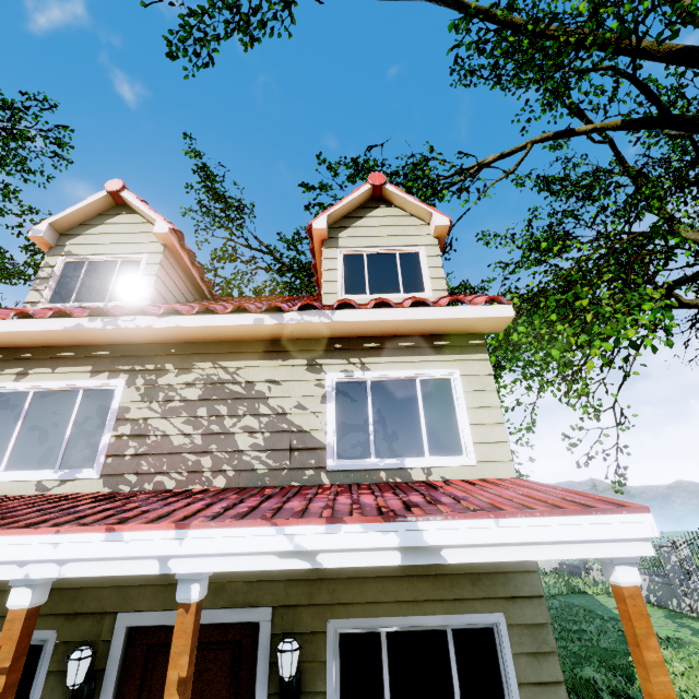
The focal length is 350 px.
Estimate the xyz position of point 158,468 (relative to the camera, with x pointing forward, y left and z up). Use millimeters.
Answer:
(4672, 2548, -1584)

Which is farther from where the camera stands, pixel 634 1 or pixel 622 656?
pixel 622 656

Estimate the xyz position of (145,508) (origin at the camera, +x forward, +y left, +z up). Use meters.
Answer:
(3.33, 1.94, -1.51)

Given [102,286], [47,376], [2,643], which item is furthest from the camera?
[102,286]

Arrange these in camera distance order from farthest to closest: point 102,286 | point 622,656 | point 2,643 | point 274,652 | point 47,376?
point 622,656 > point 102,286 > point 47,376 > point 274,652 > point 2,643

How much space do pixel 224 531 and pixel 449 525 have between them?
64.4 inches

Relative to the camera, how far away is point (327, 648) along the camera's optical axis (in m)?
3.82

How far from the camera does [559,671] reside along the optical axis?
3732mm

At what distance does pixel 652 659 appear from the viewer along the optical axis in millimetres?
2354

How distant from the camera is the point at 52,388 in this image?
17.1 feet

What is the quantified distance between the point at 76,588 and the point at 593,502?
18.1ft

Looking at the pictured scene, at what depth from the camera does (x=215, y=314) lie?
17.0 feet

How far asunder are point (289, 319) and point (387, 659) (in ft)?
13.9

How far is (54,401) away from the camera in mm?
5152

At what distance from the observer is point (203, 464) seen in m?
4.69

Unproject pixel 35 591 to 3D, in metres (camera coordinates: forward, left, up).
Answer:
(2.54, 2.28, -1.76)

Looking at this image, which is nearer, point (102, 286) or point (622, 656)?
point (102, 286)

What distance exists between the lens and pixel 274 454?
475cm

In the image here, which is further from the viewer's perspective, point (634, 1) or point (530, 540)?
point (634, 1)

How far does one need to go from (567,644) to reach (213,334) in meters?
13.4

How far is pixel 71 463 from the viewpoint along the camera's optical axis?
4758 millimetres

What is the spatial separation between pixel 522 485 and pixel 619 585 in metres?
1.33

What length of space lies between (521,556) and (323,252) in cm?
526
